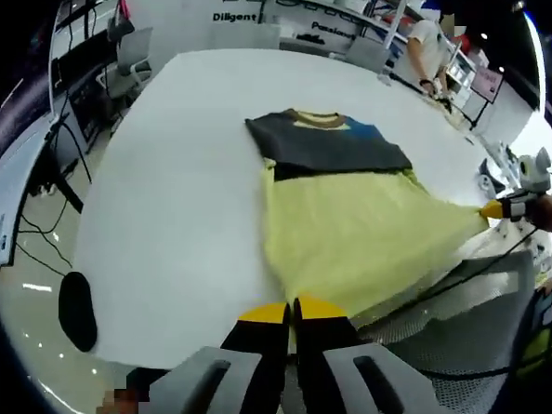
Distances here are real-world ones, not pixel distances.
Query: How distant is pixel (x=175, y=82) from pixel (x=256, y=162)?
Result: 45.7 cm.
Query: Camera distance of pixel (x=175, y=82)?
Result: 46.1 cm.
Query: Camera-wise, pixel (x=439, y=155) or pixel (x=410, y=196), which is closer?
Result: Pixel (x=410, y=196).
Query: What is the distance between the camera and pixel (x=393, y=362)?
Result: 4.1 cm.
Query: Check whether the distance from the camera to pixel (x=256, y=162) is below 68 cm.
Result: Yes.
